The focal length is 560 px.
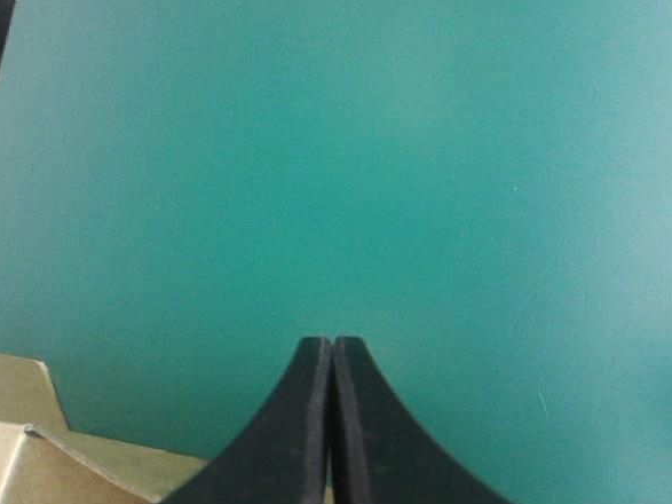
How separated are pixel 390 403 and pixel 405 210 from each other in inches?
9.05

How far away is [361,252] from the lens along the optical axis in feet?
1.072

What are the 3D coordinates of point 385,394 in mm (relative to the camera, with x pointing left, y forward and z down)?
(-8, 95, 24)

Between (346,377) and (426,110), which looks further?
(426,110)

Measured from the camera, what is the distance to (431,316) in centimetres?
29.7

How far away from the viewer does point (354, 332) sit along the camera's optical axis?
32.0 centimetres

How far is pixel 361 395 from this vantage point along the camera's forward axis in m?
0.094

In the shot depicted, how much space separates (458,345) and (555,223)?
0.075m

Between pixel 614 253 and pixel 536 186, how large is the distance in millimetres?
47

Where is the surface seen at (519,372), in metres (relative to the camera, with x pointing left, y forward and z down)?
(-0.084, 0.266, 0.056)

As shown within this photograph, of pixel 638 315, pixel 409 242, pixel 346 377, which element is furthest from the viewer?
pixel 409 242

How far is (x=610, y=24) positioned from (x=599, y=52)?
0.042ft

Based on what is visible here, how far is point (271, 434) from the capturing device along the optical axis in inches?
3.23

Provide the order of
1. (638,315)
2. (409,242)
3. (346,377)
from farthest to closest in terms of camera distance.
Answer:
(409,242)
(638,315)
(346,377)

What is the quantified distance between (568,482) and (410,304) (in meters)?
0.107

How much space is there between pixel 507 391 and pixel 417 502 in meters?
0.217

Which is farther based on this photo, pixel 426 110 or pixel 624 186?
pixel 426 110

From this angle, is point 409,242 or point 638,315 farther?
point 409,242

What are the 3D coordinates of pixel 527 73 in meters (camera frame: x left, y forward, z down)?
(-0.095, 0.282, -0.089)

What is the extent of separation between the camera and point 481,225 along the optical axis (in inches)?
11.30

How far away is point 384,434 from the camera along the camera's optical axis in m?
0.083

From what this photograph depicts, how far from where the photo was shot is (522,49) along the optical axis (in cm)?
28.4

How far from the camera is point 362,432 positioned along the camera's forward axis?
0.274 feet
